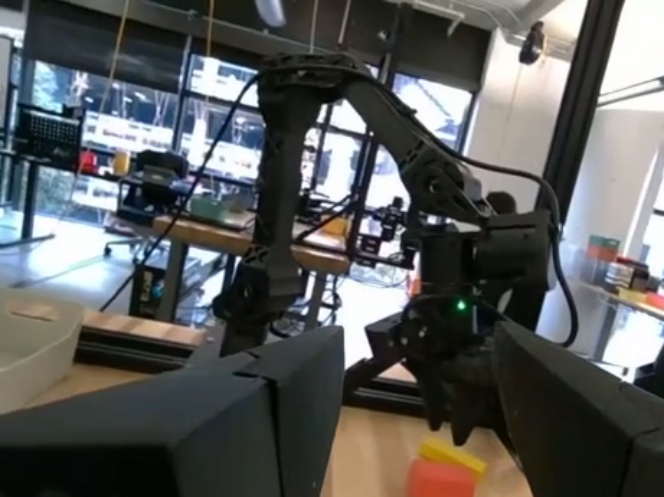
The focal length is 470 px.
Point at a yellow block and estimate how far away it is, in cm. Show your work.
Position in the image: (435, 451)
Opposite edges: (421, 446), (485, 468)
Apparent span = √((485 - 421)² + (468 - 446)²) = 68 px
Actual span ≈ 7.5 cm
Distance = focal length × actual span / apparent span = 470 × 7.5 / 68 = 51.8 cm
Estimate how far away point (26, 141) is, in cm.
348.4
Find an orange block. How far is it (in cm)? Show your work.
Position in the image: (442, 483)
Opposite edges: (408, 479), (475, 490)
Apparent span = √((475 - 408)² + (490 - 479)²) = 68 px
Actual span ≈ 6.8 cm
Distance = focal length × actual span / apparent span = 470 × 6.8 / 68 = 47.0 cm
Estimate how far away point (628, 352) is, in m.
3.95
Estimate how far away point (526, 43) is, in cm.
402.0
